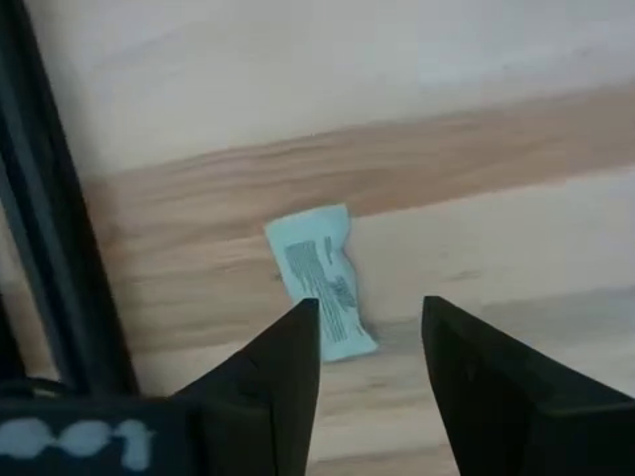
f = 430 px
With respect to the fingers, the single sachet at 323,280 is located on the left.
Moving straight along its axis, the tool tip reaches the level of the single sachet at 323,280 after 60 millimetres.
